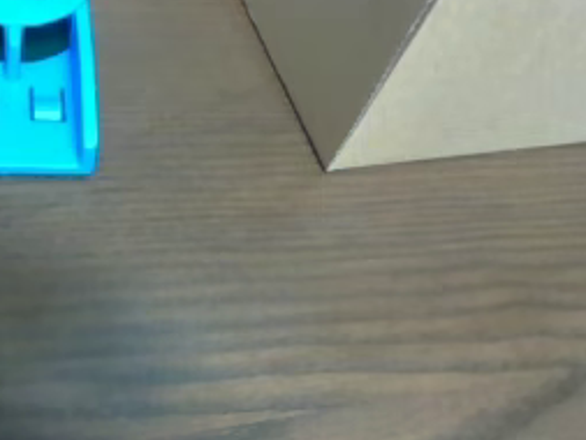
1. What is the distance between the camera and the spot at pixel <415, 3>? Tell me briefly.
Approximately 8.8 inches.
2. What is the distance between the camera and the spot at pixel <362, 70>? Tell me briefly.
Approximately 9.9 inches.
3. What is the distance between the camera and the spot at pixel <19, 306>? Tell me briefly.
Approximately 8.2 inches.
4. What is the distance between the camera and the spot at pixel <255, 225>? Tell me briefly.
Approximately 10.1 inches.
5. What is the distance between the camera and the spot at pixel <172, 68>? Tell me briefly.
Approximately 11.2 inches.
